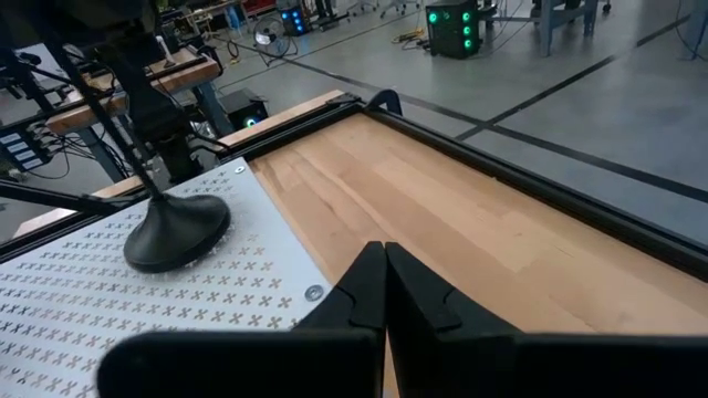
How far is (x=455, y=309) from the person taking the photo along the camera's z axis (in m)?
0.066

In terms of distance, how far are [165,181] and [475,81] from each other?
107.95 inches

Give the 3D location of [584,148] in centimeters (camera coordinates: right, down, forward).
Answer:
(120.1, -24.4, 184.3)

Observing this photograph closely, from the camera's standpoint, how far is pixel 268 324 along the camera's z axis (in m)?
0.159

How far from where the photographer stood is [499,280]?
340mm

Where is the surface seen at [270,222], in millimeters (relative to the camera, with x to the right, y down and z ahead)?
(-52, 17, 228)

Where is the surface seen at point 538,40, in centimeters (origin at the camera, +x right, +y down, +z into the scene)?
(171.8, -143.6, 329.2)

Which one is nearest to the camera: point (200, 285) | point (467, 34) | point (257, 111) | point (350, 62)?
point (200, 285)

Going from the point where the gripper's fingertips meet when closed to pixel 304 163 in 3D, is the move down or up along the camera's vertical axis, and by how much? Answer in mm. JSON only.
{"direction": "up", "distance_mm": 76}

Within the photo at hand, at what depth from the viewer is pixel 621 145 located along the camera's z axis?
1788 mm

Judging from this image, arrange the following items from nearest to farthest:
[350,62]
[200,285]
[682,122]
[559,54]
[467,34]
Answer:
[200,285], [682,122], [559,54], [467,34], [350,62]

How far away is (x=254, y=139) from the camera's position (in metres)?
0.739

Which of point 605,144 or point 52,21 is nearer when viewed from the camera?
point 52,21

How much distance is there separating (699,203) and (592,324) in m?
1.599

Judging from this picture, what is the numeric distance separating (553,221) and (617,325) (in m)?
0.127

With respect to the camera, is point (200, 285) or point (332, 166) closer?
point (200, 285)

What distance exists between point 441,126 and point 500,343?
8.174ft

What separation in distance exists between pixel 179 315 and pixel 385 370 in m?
0.184

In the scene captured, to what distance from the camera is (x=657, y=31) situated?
2.815 metres

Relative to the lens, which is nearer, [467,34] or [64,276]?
[64,276]

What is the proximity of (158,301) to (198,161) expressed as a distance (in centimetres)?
53.3

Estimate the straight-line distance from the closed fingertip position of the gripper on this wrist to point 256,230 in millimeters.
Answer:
133

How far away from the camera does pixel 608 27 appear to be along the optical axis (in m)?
3.152

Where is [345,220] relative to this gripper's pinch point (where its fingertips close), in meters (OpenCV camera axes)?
(-0.019, 0.014, 0.361)

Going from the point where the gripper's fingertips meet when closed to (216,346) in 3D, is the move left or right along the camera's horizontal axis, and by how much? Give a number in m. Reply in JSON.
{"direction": "left", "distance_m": 0.024}

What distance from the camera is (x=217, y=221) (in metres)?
0.229

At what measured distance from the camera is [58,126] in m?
1.535
